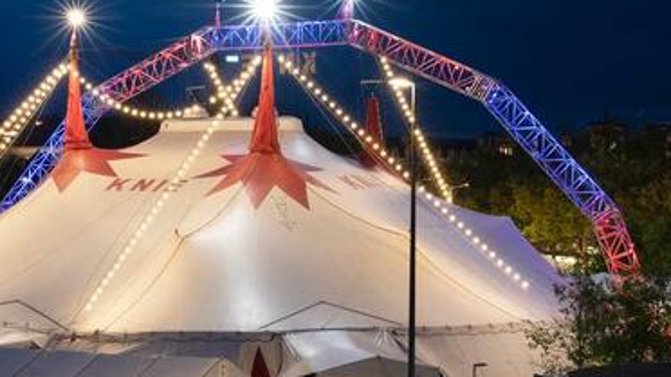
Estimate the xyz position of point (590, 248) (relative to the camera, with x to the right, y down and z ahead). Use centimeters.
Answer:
(1330, 310, 7150)

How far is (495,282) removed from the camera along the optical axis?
141 feet

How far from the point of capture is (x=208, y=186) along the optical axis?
44.3 metres

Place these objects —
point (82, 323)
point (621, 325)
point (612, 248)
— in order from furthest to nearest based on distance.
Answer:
point (612, 248) → point (82, 323) → point (621, 325)

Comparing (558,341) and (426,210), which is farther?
(426,210)

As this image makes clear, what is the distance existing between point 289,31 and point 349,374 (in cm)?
1703

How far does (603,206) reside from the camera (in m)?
46.2

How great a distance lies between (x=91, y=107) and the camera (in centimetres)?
5131

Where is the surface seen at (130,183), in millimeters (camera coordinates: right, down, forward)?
(-6932, -184, 45908)

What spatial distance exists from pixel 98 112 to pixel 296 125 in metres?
7.78

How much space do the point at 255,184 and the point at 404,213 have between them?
5337mm

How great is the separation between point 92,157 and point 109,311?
33.8ft

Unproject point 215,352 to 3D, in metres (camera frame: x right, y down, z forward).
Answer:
(-3.18, 4.35, 36.01)

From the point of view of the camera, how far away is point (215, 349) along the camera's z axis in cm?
3610

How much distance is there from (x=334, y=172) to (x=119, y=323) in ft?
37.2

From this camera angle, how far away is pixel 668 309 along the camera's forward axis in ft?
106

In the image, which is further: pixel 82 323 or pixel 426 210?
pixel 426 210

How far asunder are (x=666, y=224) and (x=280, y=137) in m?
16.8

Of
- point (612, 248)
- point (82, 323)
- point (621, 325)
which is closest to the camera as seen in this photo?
point (621, 325)

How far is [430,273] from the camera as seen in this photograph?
41.2m

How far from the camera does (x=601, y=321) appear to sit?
32.2 m

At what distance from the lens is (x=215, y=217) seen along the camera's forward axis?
41.5 metres

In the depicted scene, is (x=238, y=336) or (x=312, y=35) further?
(x=312, y=35)
